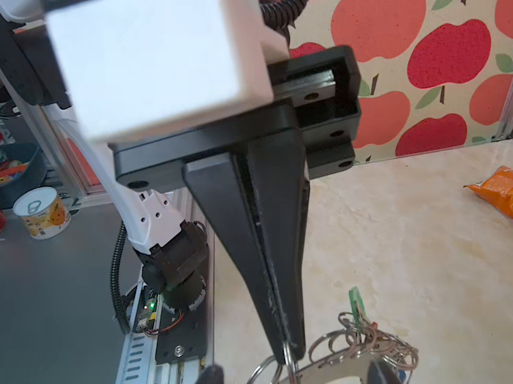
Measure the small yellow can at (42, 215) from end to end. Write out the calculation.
Real span ≈ 9.5 cm
Endpoints: (29, 191), (54, 235)
Span in the image = √((54 − 29)² + (235 − 191)²) = 51 px
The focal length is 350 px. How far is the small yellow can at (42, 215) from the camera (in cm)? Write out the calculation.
Depth = focal length × real span / span in the image = 350 × 9.5 / 51 = 65.2 cm
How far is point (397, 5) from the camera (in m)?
0.666
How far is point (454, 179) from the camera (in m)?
0.740
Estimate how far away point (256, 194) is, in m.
0.129
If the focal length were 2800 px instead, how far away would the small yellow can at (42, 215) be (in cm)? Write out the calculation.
Depth = focal length × real span / span in the image = 2800 × 9.5 / 51 = 521.6 cm
